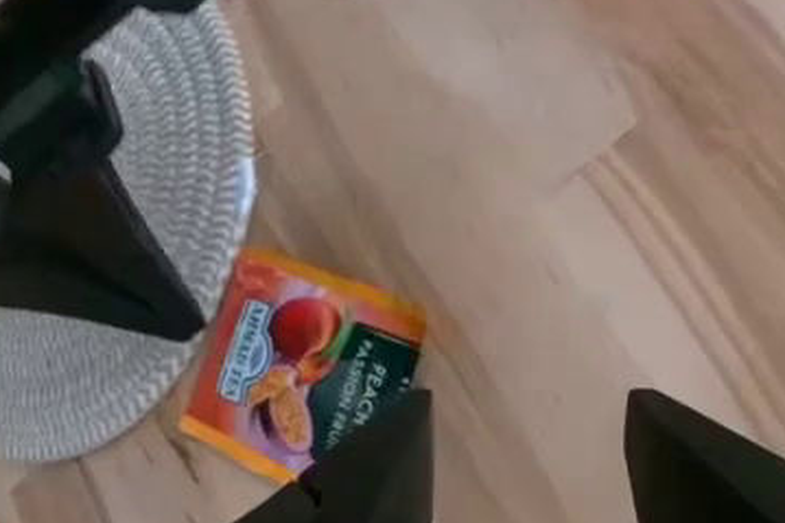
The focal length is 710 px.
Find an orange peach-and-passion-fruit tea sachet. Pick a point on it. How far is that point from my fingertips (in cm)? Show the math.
Where the fingertips would meet: pixel (543, 413), depth ~ 10.9 cm
Orange peach-and-passion-fruit tea sachet: pixel (313, 335), depth ~ 21.5 cm
Forward = object depth - fingertip depth = 21.5 - 10.9 = 10.6 cm
Right of the fingertips ~ -6.0 cm
Down from the fingertips ~ -0.5 cm
Straight-line distance = sqrt(forward**2 + right**2 + down**2) = sqrt(10.6**2 + (-6.0)**2 + (-0.5)**2) = 12.2 cm
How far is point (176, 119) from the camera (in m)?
0.247
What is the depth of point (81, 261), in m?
0.184
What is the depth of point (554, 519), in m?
0.180
